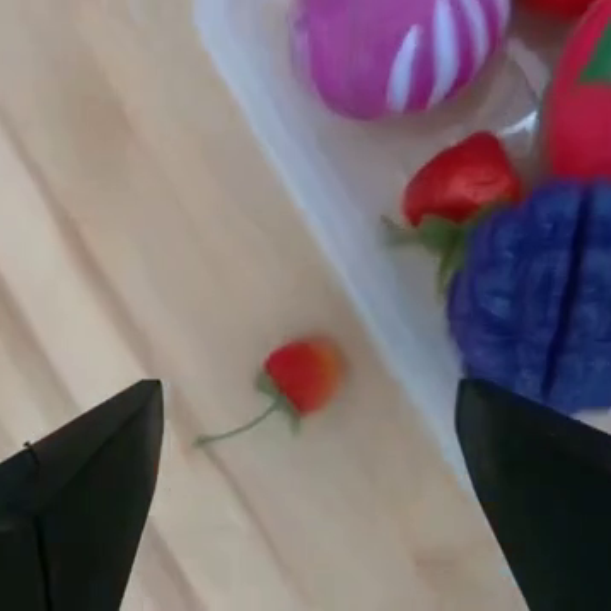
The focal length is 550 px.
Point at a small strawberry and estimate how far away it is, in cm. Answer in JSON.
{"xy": [463, 183], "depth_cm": 14.1}
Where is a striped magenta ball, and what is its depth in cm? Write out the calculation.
Pixel: (398, 40)
Opposite edges: (292, 58), (487, 58)
Size in the image = 487 - 292 = 195 px
Real size ≈ 4.8 cm
Distance = focal length * real size / size in the image = 550 * 4.8 / 195 = 13.5 cm
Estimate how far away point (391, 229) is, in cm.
18.2
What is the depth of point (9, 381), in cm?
25.8
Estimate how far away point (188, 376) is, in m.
0.221
